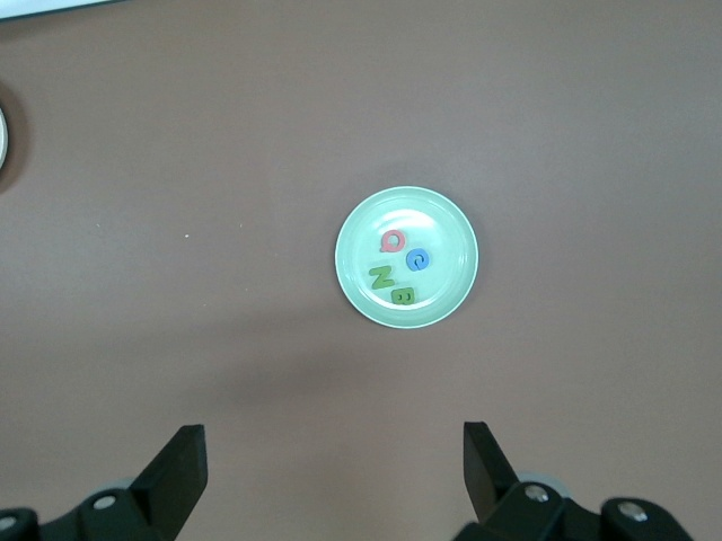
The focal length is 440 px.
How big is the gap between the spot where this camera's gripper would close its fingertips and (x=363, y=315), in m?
0.452

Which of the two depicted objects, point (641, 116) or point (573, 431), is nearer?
point (641, 116)

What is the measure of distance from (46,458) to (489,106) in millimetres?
849

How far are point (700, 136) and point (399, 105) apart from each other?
0.420m

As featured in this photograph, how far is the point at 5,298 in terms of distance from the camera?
65.1 cm

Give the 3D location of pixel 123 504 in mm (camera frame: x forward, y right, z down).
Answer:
(102, -57, 55)

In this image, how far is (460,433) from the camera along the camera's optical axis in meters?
0.649

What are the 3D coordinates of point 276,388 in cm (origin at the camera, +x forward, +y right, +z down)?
(65.2, -12.9, 17.4)

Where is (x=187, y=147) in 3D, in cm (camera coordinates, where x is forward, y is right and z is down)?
(62.4, -25.3, -18.0)

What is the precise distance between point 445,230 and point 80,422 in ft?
2.049

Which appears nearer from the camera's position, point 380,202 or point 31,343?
point 380,202

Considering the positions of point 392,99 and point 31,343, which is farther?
point 31,343

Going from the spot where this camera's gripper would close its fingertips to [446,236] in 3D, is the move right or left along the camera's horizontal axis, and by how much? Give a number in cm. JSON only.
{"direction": "right", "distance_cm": 12.8}

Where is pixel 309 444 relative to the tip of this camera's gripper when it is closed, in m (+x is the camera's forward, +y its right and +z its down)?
(0.495, -0.071, 0.201)

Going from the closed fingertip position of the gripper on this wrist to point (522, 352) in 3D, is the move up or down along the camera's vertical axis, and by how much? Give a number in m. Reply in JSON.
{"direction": "down", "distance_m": 0.057}

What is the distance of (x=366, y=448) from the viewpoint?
656mm

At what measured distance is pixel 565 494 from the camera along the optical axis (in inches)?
25.68

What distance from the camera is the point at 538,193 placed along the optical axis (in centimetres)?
61.5

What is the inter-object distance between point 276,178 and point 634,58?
52.3 cm

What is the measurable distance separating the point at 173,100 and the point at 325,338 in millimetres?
406

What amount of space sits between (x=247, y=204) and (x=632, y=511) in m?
0.600

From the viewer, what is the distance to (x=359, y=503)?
0.664 m

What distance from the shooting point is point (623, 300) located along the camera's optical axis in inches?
24.59

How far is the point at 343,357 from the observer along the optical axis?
2.116 ft

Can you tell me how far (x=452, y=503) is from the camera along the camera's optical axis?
660 mm
